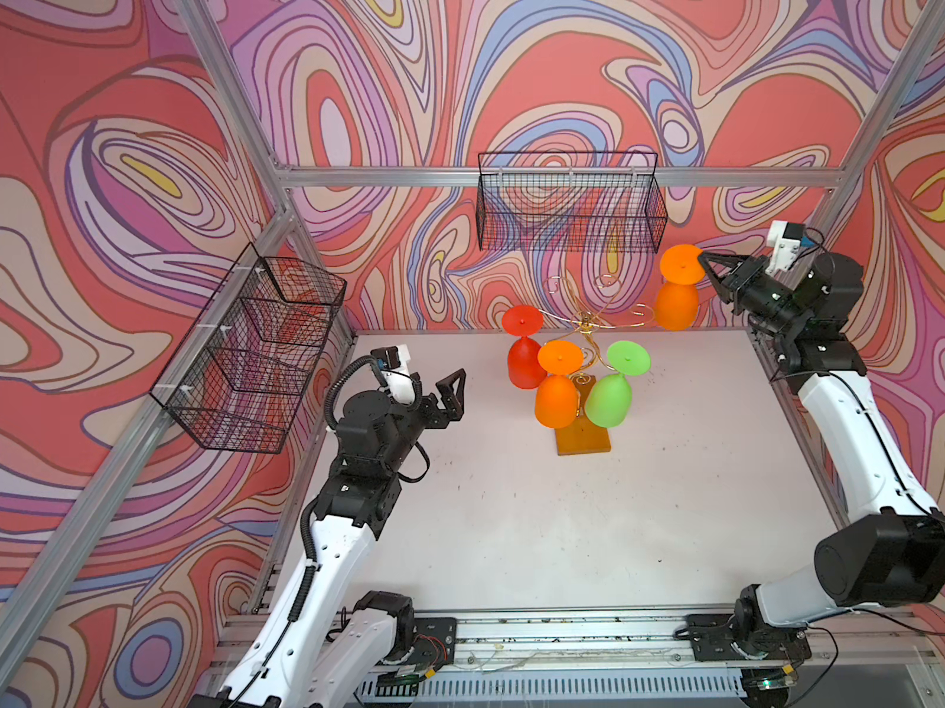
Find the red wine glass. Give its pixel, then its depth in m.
(525, 321), 0.786 m
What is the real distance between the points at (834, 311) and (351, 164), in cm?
93.3
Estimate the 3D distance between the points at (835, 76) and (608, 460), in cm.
87.4
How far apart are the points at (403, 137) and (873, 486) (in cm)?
97.2
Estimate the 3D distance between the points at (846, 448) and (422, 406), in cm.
54.2
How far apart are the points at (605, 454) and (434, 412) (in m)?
0.477
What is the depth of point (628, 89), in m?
0.842
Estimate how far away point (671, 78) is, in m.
0.825
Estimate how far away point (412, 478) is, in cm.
62.5
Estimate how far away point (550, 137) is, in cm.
89.8
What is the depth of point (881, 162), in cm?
86.0
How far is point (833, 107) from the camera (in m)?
0.852
